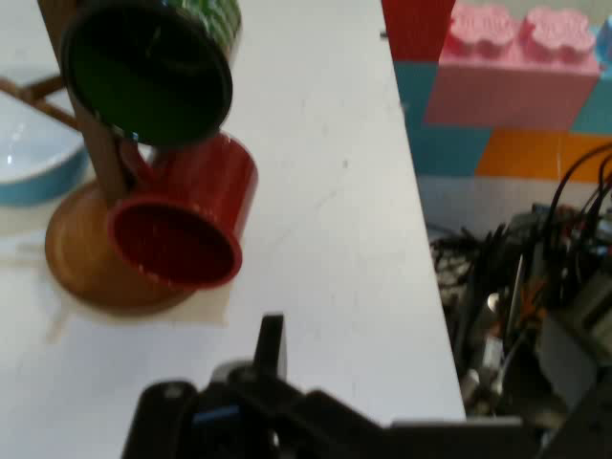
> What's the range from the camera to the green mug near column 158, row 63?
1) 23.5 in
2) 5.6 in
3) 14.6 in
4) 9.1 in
3)
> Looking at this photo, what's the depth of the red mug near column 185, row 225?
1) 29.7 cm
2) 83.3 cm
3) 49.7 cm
3)
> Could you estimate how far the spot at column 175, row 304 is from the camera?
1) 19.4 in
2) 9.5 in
1)
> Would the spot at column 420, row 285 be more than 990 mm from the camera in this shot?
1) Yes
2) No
2)
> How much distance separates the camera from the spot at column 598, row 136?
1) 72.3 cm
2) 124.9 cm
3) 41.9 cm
2)
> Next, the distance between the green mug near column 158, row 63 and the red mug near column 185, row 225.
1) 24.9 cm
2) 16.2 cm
2)
